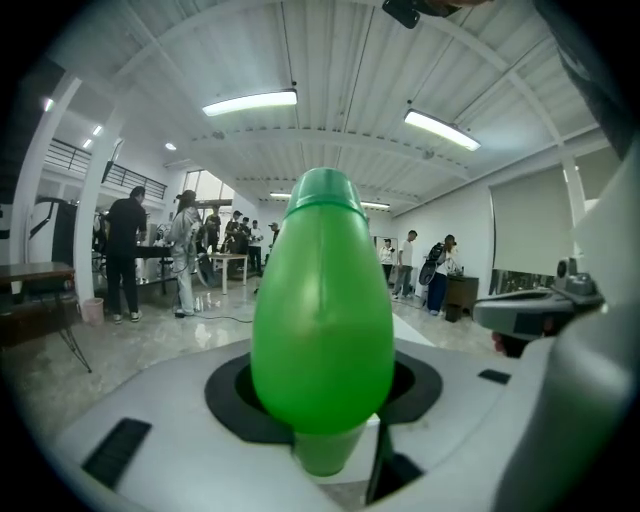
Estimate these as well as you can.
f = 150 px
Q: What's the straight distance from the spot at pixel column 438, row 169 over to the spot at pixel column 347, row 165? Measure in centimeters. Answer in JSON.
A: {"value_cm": 199.4}
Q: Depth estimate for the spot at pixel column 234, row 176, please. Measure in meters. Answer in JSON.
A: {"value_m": 3.624}
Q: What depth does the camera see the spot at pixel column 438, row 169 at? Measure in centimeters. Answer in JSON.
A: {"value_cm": 248.3}
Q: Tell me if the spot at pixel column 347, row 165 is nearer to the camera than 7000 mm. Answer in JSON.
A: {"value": true}
